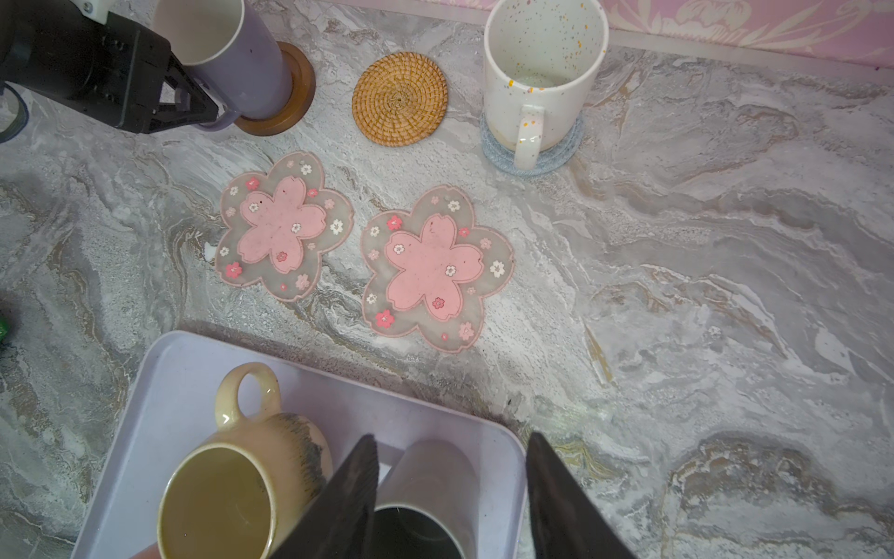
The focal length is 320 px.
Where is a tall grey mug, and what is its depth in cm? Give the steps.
Pixel: (249, 71)
Endpoints: (186, 71), (270, 33)
Apparent size = √((270 - 186)² + (71 - 33)²) = 92 px
Real size ≈ 8.1 cm
Depth = focal length × real size / apparent size = 320 × 8.1 / 92 = 28.2 cm
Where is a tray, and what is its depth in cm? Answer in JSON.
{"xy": [169, 412], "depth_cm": 31.1}
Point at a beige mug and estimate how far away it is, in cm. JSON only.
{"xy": [243, 486], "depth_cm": 26.0}
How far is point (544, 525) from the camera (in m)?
0.077
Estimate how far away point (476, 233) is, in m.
0.311
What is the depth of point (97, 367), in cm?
33.2
